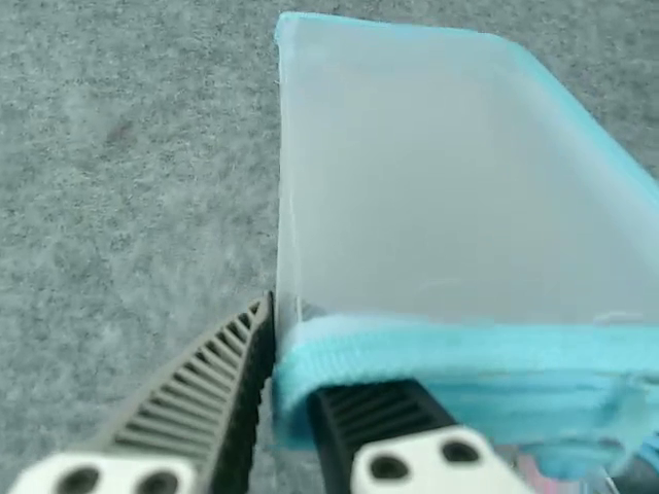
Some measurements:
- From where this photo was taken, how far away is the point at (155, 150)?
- approx. 19.5cm
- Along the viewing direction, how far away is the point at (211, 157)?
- approx. 19.6cm
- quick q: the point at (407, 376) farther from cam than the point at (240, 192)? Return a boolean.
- false
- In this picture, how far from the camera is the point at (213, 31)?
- approx. 21.7cm
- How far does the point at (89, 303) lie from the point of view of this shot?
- approx. 17.5cm
